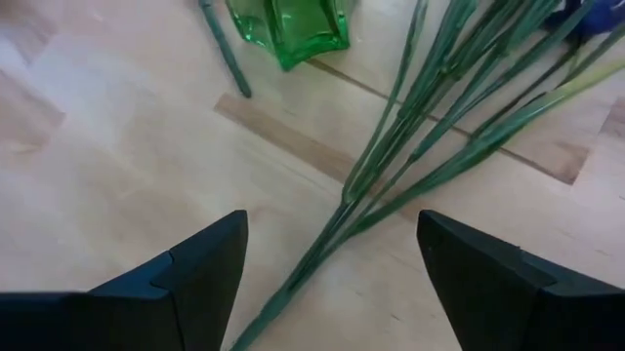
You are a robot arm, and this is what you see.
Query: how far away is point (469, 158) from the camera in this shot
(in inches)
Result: 5 inches
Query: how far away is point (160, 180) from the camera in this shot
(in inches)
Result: 6 inches
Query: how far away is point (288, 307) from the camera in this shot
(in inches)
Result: 5 inches
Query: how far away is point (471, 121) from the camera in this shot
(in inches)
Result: 5 inches
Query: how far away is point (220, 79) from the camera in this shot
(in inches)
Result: 7 inches
